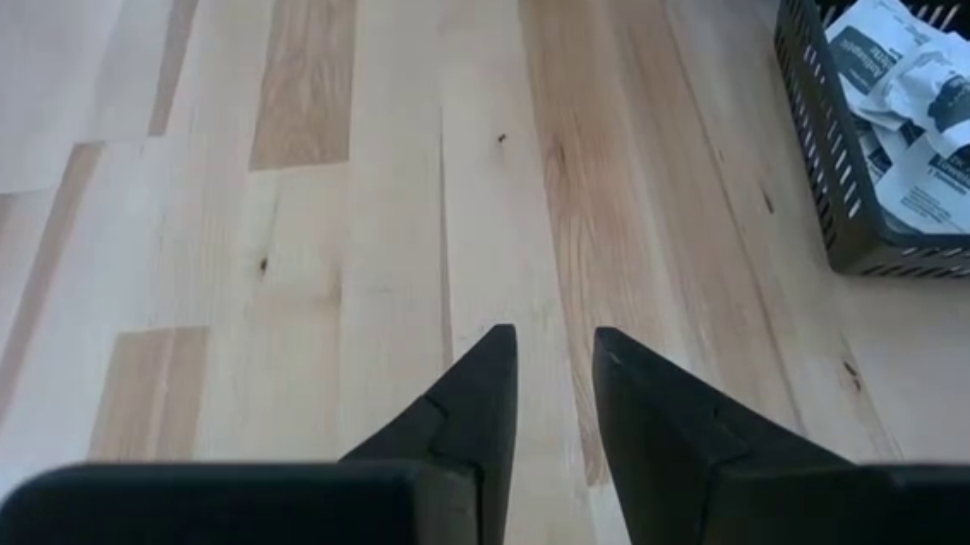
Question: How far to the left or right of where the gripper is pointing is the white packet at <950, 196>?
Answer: Right 161 millimetres.

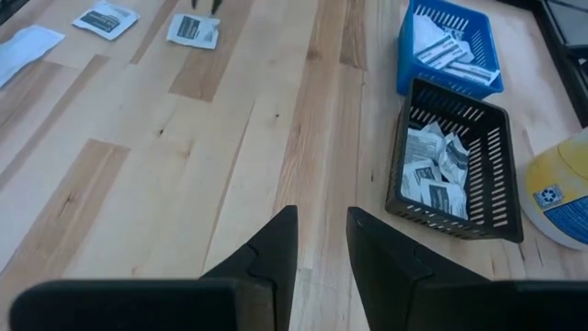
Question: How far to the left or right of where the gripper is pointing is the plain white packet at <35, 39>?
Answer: Left 279 millimetres.

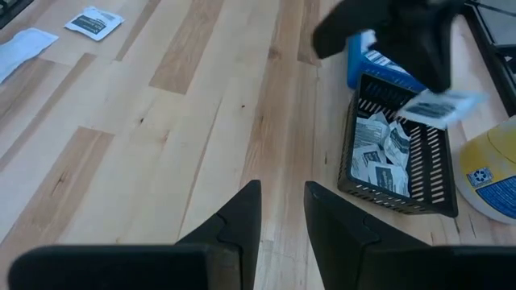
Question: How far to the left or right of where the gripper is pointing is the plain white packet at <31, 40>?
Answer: Left 280 millimetres.

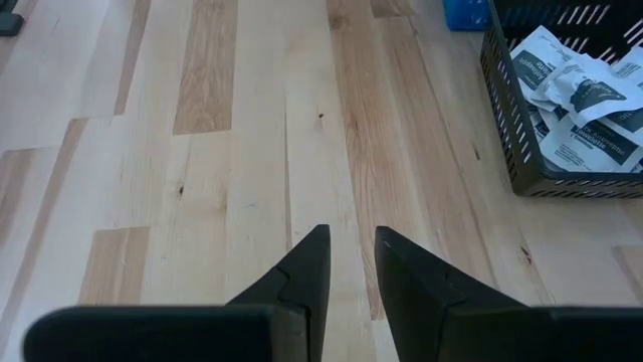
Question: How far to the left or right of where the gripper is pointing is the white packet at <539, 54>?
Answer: Right 146 millimetres.

